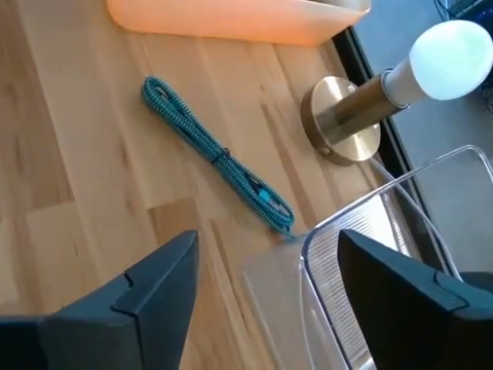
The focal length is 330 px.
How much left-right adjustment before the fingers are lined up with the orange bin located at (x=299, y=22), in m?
0.044m right to line up with the orange bin located at (x=299, y=22).

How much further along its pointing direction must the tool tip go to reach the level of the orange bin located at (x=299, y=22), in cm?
Approximately 26.5cm.

